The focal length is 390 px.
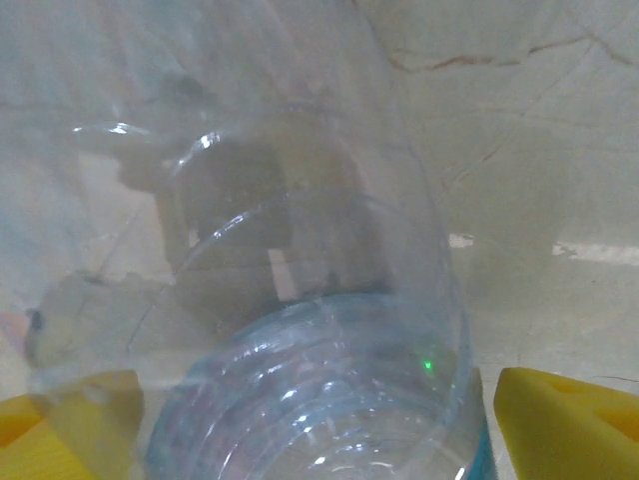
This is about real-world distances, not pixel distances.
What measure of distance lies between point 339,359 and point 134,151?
0.263 feet

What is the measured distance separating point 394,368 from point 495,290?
1.41 inches

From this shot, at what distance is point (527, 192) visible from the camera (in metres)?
0.088

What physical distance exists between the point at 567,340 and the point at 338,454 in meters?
0.075

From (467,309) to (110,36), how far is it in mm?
111

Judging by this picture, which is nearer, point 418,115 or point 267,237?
point 418,115

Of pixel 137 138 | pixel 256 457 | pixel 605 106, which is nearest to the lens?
pixel 605 106

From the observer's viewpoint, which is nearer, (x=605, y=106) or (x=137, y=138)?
(x=605, y=106)

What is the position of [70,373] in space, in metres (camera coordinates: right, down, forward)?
(-0.093, 0.050, 0.148)

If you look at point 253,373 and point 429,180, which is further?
point 253,373

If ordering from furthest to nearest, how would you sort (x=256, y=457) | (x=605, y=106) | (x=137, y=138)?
(x=256, y=457) → (x=137, y=138) → (x=605, y=106)

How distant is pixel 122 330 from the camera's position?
133 mm

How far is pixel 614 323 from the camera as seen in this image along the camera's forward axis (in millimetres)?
101

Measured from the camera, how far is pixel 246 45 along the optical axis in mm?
83

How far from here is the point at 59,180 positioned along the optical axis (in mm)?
110

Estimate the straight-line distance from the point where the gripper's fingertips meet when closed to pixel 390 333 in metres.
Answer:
0.030

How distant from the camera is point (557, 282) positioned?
0.322 ft

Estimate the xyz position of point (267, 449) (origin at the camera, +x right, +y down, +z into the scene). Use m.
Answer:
(-0.015, 0.064, 0.121)

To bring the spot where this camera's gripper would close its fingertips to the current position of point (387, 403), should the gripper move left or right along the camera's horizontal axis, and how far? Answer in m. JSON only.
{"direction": "right", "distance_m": 0.021}

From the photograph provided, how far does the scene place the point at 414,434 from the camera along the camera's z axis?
119 millimetres

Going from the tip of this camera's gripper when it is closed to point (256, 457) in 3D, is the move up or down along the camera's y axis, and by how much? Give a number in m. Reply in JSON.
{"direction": "down", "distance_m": 0.032}

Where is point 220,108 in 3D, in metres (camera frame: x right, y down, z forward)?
(-0.022, -0.031, 0.091)

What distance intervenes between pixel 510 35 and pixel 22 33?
10.7cm

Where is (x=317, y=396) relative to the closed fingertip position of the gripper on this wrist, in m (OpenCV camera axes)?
(0.000, 0.011, 0.024)

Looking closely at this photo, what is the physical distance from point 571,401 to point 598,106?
0.057 metres

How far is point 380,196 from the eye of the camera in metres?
0.095

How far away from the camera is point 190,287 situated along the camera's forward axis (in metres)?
0.119
